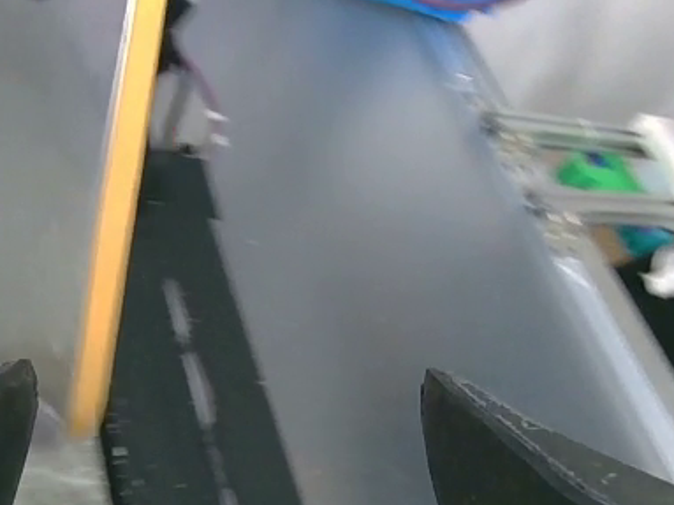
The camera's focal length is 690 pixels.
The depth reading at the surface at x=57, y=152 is 20.2cm.
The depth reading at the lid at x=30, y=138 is 21.4cm.
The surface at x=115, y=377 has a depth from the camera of 44.3cm.
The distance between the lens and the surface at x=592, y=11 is 132.5cm.
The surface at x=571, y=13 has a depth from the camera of 132.3cm.
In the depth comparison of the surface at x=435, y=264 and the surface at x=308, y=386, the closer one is the surface at x=308, y=386.
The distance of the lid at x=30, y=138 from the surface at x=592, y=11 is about 130.2cm.
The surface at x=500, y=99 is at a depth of 91.6cm.
